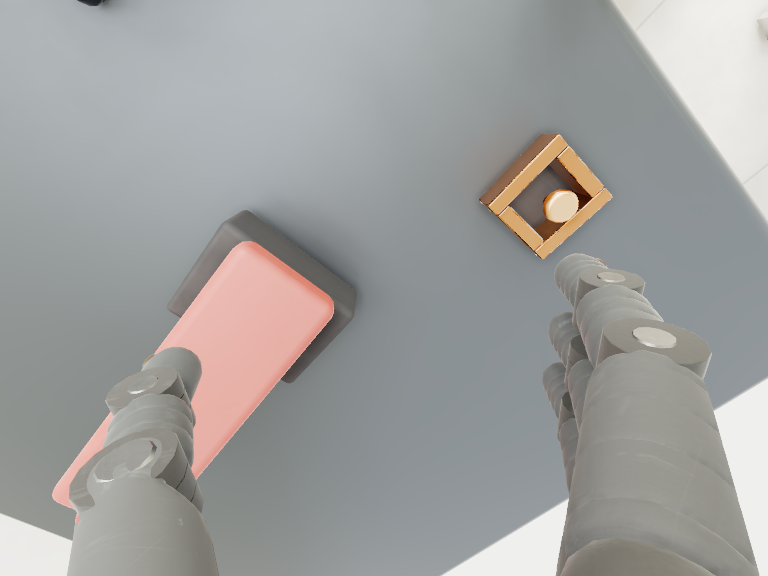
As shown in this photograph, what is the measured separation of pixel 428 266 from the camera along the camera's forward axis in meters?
0.33

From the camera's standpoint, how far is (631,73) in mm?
262

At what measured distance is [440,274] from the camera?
0.33 metres

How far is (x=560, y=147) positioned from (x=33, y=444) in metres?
0.65

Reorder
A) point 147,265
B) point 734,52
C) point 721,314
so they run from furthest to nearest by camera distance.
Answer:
point 734,52 → point 721,314 → point 147,265

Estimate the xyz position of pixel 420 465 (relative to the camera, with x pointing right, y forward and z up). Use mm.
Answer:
(46, 441, -226)

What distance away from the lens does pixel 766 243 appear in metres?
0.32

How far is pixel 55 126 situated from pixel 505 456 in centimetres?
55.7

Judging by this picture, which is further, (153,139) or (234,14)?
(153,139)

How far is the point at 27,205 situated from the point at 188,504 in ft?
1.22

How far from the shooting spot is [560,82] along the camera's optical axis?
0.866 feet

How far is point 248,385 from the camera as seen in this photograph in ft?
0.91

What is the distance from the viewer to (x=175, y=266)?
12.80 inches

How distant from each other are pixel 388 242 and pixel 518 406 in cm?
24.8

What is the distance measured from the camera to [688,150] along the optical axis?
11.22 inches

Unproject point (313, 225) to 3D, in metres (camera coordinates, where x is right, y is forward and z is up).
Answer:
(-0.063, 0.309, 0.056)

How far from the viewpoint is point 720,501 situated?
0.04 m

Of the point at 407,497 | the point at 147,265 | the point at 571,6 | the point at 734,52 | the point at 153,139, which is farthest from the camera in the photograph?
the point at 734,52

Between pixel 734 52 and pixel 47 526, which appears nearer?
pixel 47 526

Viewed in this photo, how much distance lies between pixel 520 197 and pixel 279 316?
0.736 feet

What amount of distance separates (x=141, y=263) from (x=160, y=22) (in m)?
0.20

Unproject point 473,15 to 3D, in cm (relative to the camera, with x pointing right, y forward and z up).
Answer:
(6.4, 24.6, 19.3)

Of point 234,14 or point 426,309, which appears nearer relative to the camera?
point 234,14
